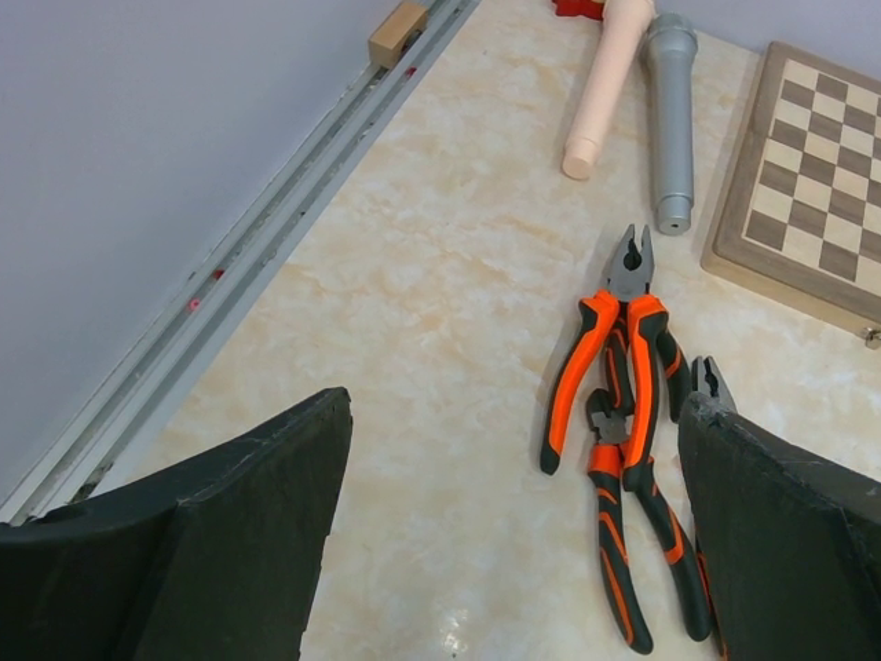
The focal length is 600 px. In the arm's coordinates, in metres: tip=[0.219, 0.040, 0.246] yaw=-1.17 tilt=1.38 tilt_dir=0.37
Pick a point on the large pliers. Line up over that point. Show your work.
Large pliers: pixel (622, 306)
Going straight down, the gripper lands at: (452, 552)
Offset right in the image ≈ 0.110 m
Offset up in the image ≈ 0.160 m
Image right, in the arm's axes = (cos(yaw), sin(yaw)) = (cos(-1.17), sin(-1.17)) = (0.390, -0.921)
Image up, in the arm's axes = (-sin(yaw), cos(yaw)) = (0.921, 0.390)
Move = offset right × image right + offset up × image up = 0.110 × (0.390, -0.921) + 0.160 × (0.921, 0.390) = (0.190, -0.039) m
New position = tip + move = (0.219, 0.040) + (0.190, -0.039) = (0.409, 0.001) m
Length of the move = √(0.190² + (-0.039)²) = 0.194 m
Lined up already (within 0.02 m)? 0.194 ≥ 0.02, so no
